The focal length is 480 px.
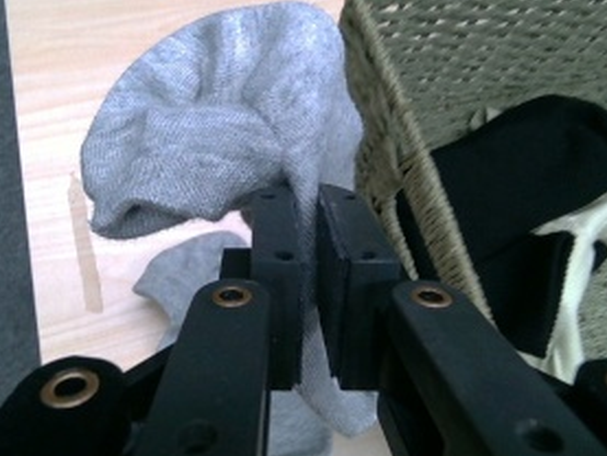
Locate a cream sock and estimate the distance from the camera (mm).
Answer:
(588, 240), 281 mm

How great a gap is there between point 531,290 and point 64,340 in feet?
0.850

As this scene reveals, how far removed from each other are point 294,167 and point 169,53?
0.048 m

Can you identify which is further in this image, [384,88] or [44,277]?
[44,277]

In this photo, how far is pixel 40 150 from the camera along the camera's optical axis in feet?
0.951

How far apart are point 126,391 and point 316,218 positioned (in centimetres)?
6.6

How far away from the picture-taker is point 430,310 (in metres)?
0.074

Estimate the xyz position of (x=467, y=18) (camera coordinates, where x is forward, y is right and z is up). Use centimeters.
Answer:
(26.4, 8.9, 11.4)

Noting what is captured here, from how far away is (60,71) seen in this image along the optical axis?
12.20 inches

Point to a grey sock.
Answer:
(226, 128)

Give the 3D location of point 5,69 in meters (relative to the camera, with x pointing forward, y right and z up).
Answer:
(0.972, -0.640, 0.341)

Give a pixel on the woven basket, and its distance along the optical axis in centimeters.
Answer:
(511,38), 29.4 centimeters

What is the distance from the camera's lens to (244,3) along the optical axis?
1.164 ft

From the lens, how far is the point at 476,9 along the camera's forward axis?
260mm

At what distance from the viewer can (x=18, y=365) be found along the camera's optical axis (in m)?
0.792

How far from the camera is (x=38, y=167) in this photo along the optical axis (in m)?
0.286

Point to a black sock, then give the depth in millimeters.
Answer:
[533, 172], 306 millimeters

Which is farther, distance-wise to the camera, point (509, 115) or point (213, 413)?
point (509, 115)

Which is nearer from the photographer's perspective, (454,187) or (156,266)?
(156,266)

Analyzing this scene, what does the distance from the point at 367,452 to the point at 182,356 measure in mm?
237

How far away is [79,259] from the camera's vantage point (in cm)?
27.2
